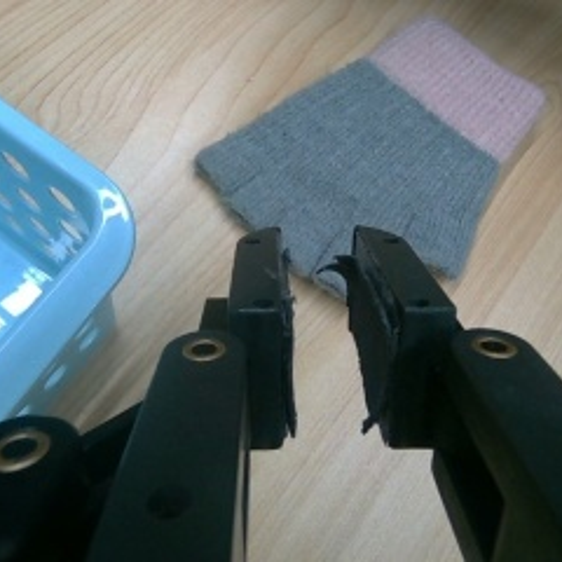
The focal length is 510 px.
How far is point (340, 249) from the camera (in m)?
0.212
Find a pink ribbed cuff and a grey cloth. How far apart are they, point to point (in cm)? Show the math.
Pink ribbed cuff: pixel (485, 99), depth ≈ 26.5 cm
Grey cloth: pixel (347, 160), depth ≈ 23.1 cm
Gap in the image plane ≈ 8.7 cm
Depth gap = 26.5 - 23.1 = 3.4 cm
Distance = √(gap in the image plane² + depth gap²) = √(8.7² + 3.4²) = 9.3 cm
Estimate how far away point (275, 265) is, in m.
0.098
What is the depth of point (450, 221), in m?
0.231
